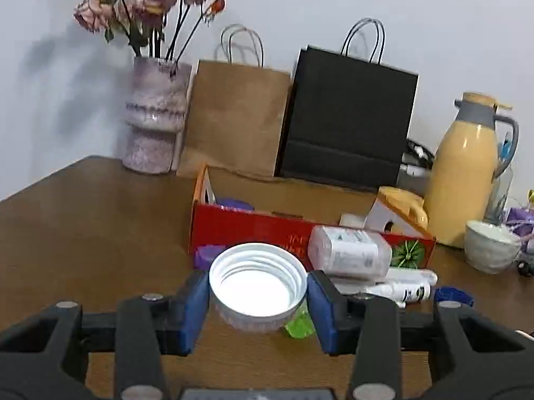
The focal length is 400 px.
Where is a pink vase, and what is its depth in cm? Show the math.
Pixel: (156, 104)
Endpoints: (125, 112), (184, 121)
Span in pixels = sqrt((184 - 125)^2 + (121 - 112)^2) = 60 px
True span: about 12.4 cm
Depth = focal length * true span / span in pixels = 400 * 12.4 / 60 = 82.7 cm
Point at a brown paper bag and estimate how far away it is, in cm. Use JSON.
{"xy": [236, 109], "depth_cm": 82.8}
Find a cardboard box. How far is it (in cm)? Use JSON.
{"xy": [310, 203], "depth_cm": 71.1}
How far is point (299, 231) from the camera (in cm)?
47.6
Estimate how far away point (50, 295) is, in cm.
32.1
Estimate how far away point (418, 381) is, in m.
0.30
